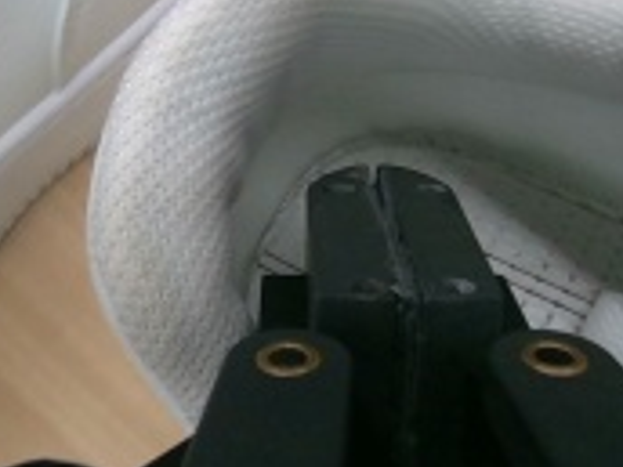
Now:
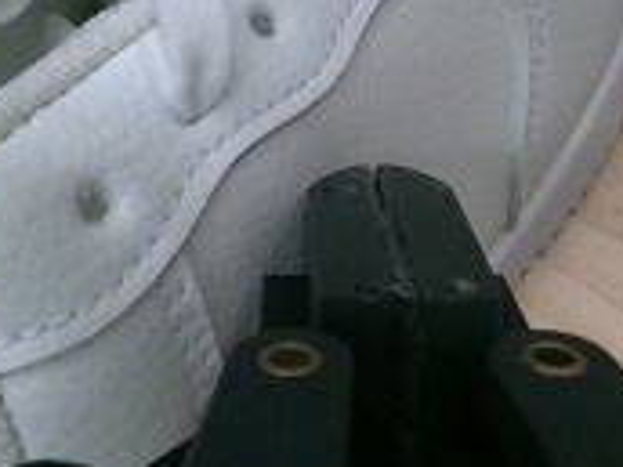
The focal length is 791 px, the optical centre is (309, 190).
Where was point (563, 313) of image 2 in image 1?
out of view
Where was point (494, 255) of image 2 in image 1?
out of view
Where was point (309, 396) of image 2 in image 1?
on the gripper
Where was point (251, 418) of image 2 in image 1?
on the gripper
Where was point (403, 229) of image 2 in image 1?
on the gripper
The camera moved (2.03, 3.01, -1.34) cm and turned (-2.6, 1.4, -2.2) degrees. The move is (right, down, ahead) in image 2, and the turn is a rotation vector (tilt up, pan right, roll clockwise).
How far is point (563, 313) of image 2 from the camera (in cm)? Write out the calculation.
Match in image 1: out of view, so can't triangulate
Estimated depth: about 15.8 cm
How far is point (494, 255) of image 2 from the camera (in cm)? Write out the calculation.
Match in image 1: out of view, so can't triangulate
Estimated depth: about 14.8 cm
